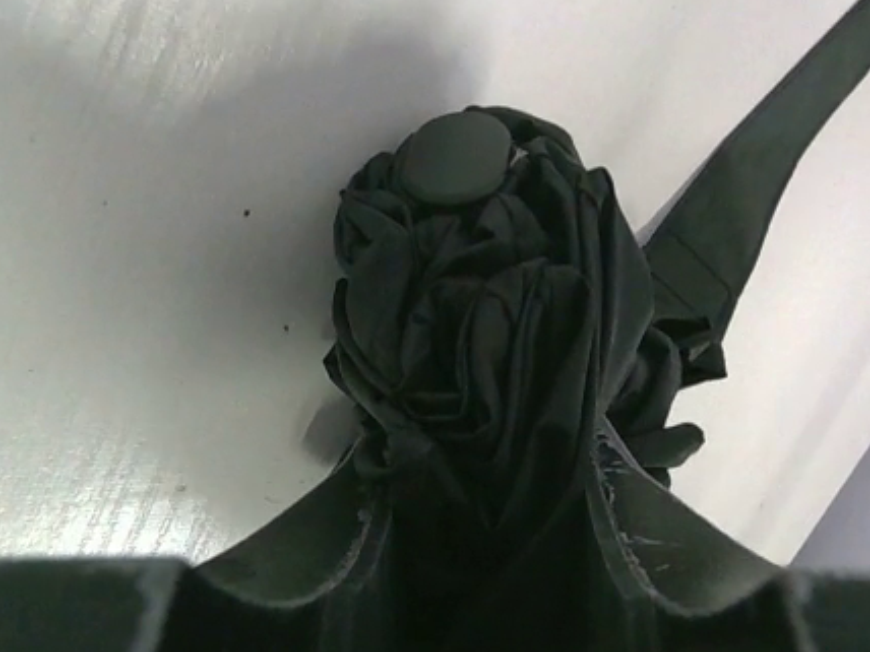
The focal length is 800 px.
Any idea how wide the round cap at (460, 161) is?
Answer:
approx. 1.7 cm
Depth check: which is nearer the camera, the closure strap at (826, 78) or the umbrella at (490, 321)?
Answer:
the umbrella
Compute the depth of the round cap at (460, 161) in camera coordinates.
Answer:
approx. 11.4 cm
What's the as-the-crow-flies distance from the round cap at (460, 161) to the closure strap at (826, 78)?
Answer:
approx. 16.0 cm
